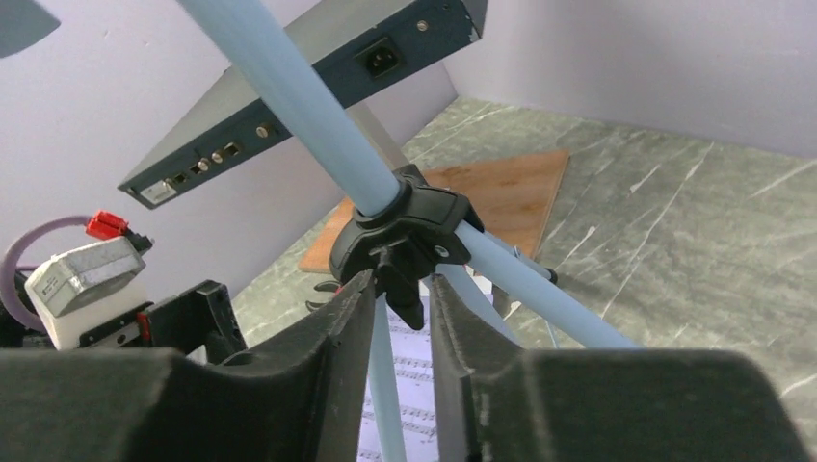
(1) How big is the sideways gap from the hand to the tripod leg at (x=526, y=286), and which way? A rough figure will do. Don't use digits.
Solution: Five centimetres right.
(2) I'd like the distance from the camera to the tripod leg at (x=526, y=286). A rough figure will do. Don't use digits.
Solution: Sixteen centimetres.
